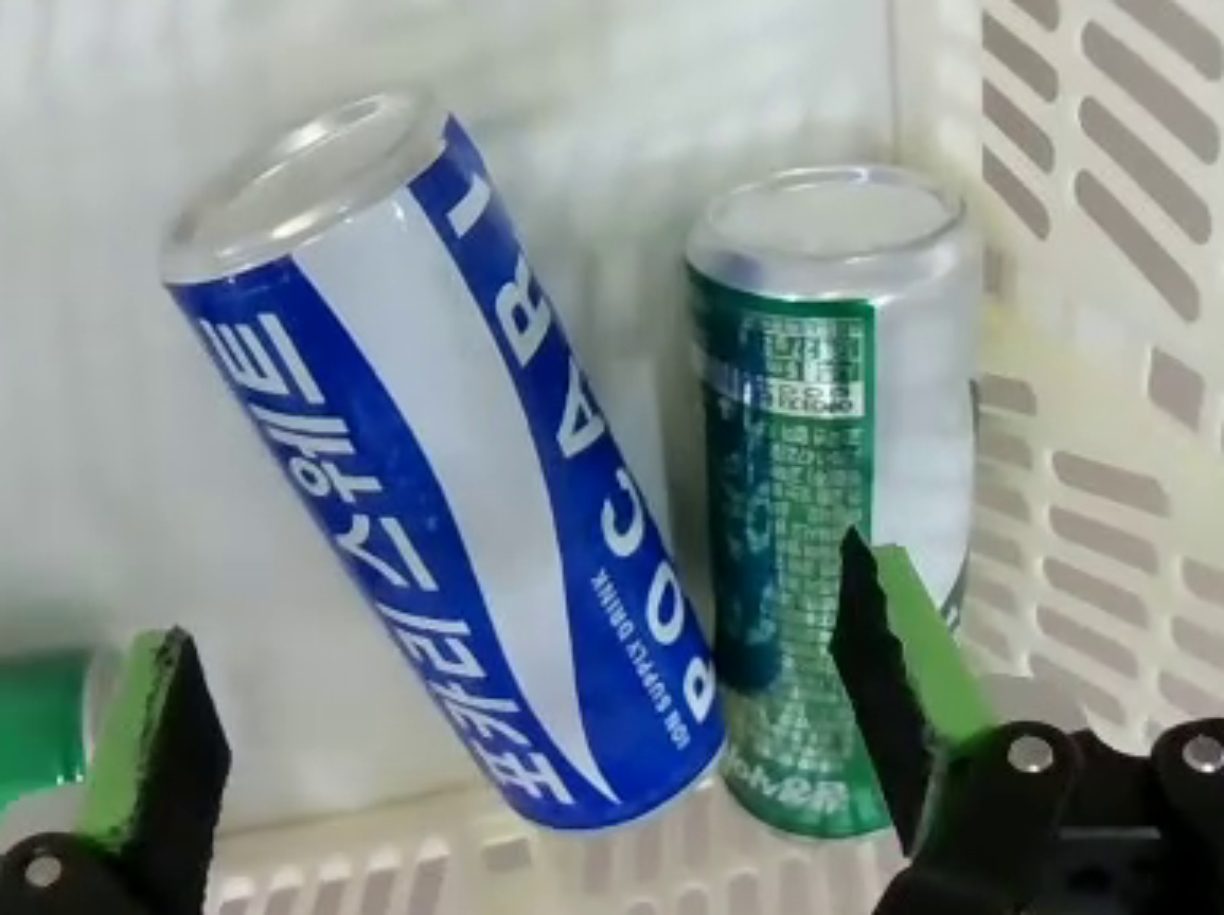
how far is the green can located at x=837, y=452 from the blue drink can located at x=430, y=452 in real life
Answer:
6.8 centimeters.
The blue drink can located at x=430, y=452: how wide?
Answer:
4.7 centimeters.
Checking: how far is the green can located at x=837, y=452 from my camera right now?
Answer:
18.3 centimeters.
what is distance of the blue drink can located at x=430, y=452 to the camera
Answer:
16.4 centimeters.
